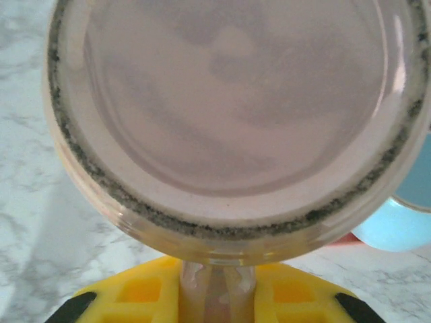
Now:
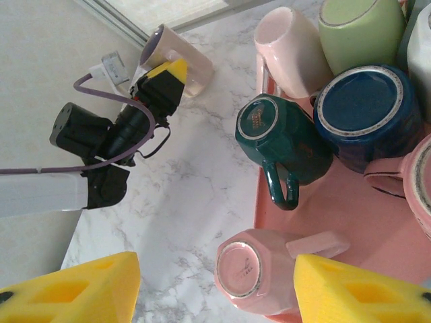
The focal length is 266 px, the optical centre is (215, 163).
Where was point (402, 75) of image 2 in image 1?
out of view
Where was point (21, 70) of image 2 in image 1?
out of view
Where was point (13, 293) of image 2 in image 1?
on the gripper
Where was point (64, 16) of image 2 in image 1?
out of view
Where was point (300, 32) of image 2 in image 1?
out of view
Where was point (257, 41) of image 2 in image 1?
out of view
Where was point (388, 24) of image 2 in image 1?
out of view
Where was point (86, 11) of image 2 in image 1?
out of view
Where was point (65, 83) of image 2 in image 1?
out of view
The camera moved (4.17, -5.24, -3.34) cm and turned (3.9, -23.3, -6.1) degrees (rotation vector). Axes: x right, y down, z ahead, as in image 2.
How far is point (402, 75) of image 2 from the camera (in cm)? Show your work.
Match in image 1: out of view, so can't triangulate
Depth by eye ≈ 22.1 cm
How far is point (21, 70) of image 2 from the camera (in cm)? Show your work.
Match in image 1: out of view, so can't triangulate
Depth by eye ≈ 60.9 cm
